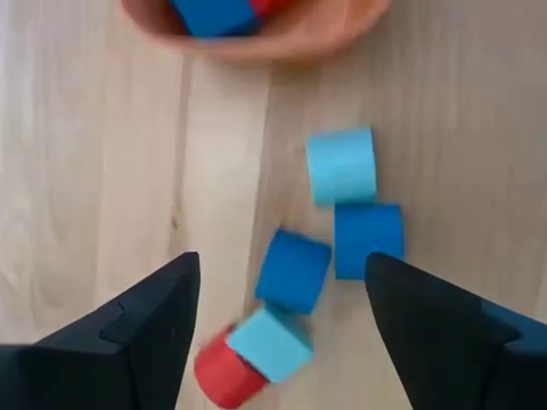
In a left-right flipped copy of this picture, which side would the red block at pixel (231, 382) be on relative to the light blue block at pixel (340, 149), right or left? right
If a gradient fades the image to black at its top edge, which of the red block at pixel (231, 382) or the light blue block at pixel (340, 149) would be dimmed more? the light blue block
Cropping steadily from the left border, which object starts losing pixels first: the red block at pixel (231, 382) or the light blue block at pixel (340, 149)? the red block
